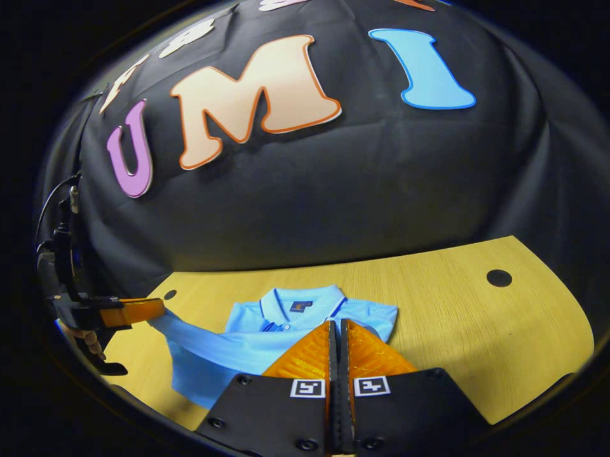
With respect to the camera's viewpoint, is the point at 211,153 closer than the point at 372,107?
No

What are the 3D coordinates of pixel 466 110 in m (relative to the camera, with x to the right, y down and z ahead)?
(0.312, -0.287, 0.244)

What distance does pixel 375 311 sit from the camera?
0.278m

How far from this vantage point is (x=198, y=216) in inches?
18.06

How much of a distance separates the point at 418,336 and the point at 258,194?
40.1cm

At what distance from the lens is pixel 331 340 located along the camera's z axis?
0.333ft

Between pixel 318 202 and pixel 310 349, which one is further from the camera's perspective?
pixel 318 202

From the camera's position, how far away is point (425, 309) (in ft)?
0.834

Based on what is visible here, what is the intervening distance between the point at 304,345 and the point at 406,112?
41.6 cm

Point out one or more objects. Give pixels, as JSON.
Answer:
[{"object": "shirt", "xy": [229, 356]}]

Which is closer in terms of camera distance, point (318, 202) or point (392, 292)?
point (392, 292)

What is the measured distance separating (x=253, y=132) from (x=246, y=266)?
0.364 meters

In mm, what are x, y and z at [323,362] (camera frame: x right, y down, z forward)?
(6, 76, 81)

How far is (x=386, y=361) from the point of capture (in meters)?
0.074

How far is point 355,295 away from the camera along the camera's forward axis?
0.342m

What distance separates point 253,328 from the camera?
30.7 centimetres

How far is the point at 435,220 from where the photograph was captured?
14.32 inches

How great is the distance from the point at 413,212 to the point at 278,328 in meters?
0.355
